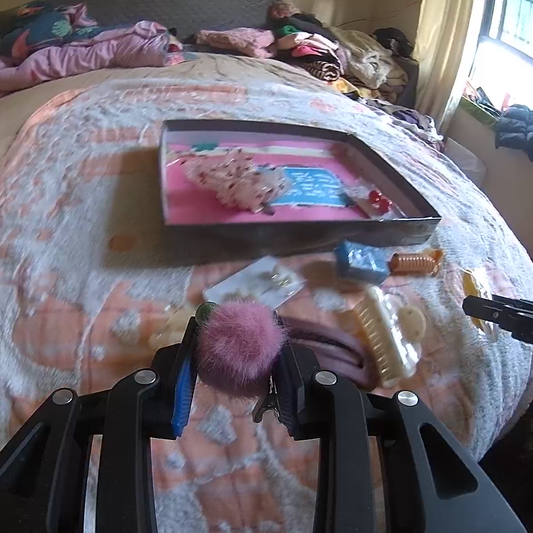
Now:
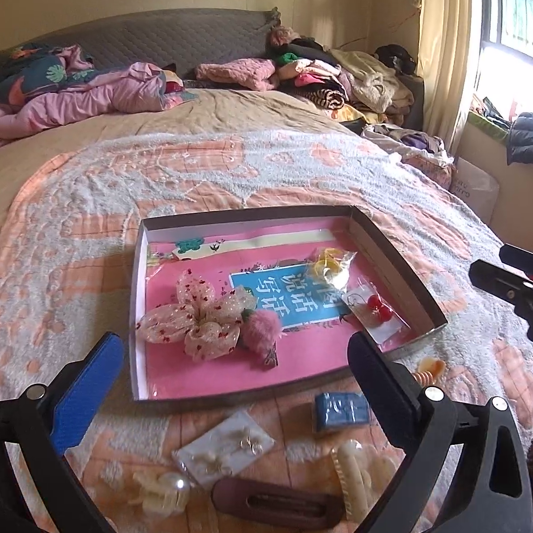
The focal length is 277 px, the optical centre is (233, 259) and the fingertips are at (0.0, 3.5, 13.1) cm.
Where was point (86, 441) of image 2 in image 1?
[99, 292]
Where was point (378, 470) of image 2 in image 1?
[406, 322]
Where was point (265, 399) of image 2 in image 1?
[286, 254]
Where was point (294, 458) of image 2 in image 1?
[322, 305]
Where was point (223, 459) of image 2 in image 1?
[255, 296]
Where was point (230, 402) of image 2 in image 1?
[255, 243]
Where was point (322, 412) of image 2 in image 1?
[344, 257]
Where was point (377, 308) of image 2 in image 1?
[378, 200]
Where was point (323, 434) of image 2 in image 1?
[346, 288]
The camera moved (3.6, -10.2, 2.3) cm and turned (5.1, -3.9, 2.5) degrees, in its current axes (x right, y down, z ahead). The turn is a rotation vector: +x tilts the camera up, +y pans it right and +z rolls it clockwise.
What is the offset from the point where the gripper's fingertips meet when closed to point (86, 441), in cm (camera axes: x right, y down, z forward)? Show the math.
Match in image 1: (99, 292)
Lens distortion: too large to triangulate
Depth by eye ≈ 16.3 cm
Right of the camera ≈ -11.8 cm
Down from the camera ≈ 14.7 cm
From the fingertips = (right, down, depth) − fingertips = (-11.8, 14.7, 16.3) − (0.0, 3.5, 13.1) = (-11.8, 11.2, 3.2) cm
Would the fingertips close on that exact spot? no
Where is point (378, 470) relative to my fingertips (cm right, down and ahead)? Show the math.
Match in image 1: (406, 322)
Lens distortion: too large to triangulate
Depth by eye ≈ 14.5 cm
Right of the camera ≈ 11.3 cm
Down from the camera ≈ 16.4 cm
From the fingertips = (right, down, depth) − fingertips = (11.3, 16.4, 14.5) − (0.0, 3.5, 13.1) = (11.3, 12.9, 1.4) cm
Would the fingertips close on that exact spot? no
